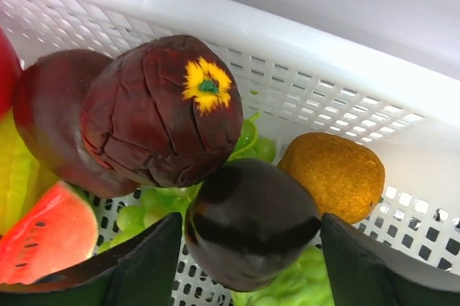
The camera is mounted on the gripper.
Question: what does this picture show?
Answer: a close-up of fake-looking fruits in a white perforated basket, with dark gripper fingers reaching in at the bottom.

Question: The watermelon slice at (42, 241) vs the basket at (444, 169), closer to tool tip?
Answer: The basket

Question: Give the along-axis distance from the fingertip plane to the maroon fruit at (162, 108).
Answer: Approx. 11 millimetres

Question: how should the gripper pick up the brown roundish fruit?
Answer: grasp it gently around its sides and lift straight up

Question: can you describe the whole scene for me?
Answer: a white plastic basket with small holes in its sides holds a bunch of toy-like fruits. there are dark maroon and purplish round ones, a brown roundish one, a red watermelon slice and some green grape-like pieces. two dark gripper fingers come in from the bottom around one of the dark round fruits.

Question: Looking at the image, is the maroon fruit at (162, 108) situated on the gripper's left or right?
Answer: Left

